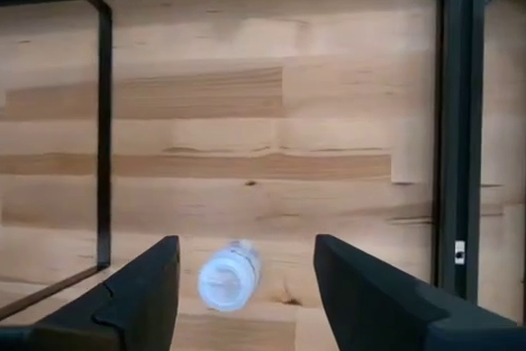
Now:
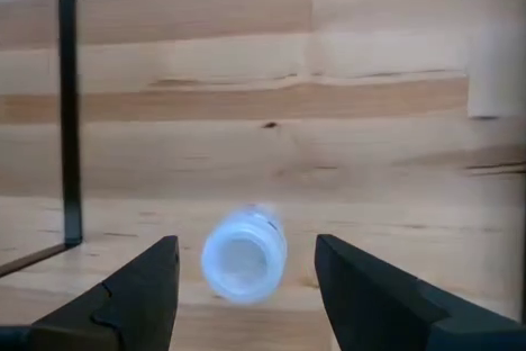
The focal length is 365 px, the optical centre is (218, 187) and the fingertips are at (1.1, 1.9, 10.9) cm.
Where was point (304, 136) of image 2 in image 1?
[274, 192]
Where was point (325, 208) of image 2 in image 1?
[290, 245]
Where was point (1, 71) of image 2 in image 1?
[54, 135]
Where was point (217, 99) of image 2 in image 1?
[212, 163]
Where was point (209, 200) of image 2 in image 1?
[206, 236]
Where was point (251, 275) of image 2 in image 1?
[232, 292]
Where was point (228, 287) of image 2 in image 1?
[217, 302]
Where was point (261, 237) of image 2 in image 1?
[239, 267]
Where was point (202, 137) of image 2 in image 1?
[201, 190]
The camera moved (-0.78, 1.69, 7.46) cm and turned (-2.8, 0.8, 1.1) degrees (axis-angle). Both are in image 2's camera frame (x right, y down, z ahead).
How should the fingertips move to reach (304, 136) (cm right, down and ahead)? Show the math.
In image 1: (274, 192)
Lens distortion: small
Without the rotation = (274, 192) rotated by (2.8, -0.8, -1.1) degrees = (269, 173)
Parallax in y = 173 - 136 = 37 px
Pixels from centre = 173 - 187 = -14 px
Depth = (focal length × move down - pixels from centre × move ahead) / parallax = (365 × 1.69 - (-14) × 7.46) / 37 = (616.85 - (-104.44)) / 37 = 721.29 / 37 = 19.5 cm
Right of the camera = (x - centre x) × depth / focal length = (304 - 218) × 19.5 / 365 = 4.6 cm
Down from the camera = (y - centre y) × depth / focal length = (136 - 187) × 19.5 / 365 = -2.7 cm
Offset = (right, down, depth) - fingertips = (4.6, -2.7, 19.5) - (1.1, 1.9, 10.9) = (3.5, -4.6, 8.6) cm
Is that point where the fingertips would close? no
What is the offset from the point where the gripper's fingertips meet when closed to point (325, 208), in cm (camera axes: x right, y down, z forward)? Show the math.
In image 1: (290, 245)
Lens distortion: small
Without the rotation = (290, 245) rotated by (2.8, -0.8, -1.1) degrees = (285, 225)
Parallax in x = 285 - 325 = -40 px
Pixels from centre = 285 - 218 = 67 px
Depth = (focal length × move right - pixels from centre × move ahead) / parallax = (365 × (-0.78) - 67 × 7.46) / (-40) = (-284.7 - 499.82) / (-40) = -784.52 / (-40) = 19.6 cm
Right of the camera = (x - centre x) × depth / focal length = (325 - 218) × 19.6 / 365 = 5.7 cm
Down from the camera = (y - centre y) × depth / focal length = (208 - 187) × 19.6 / 365 = 1.1 cm
Offset = (right, down, depth) - fingertips = (5.7, 1.1, 19.6) - (1.1, 1.9, 10.9) = (4.6, -0.8, 8.7) cm
Is that point where the fingertips would close? no
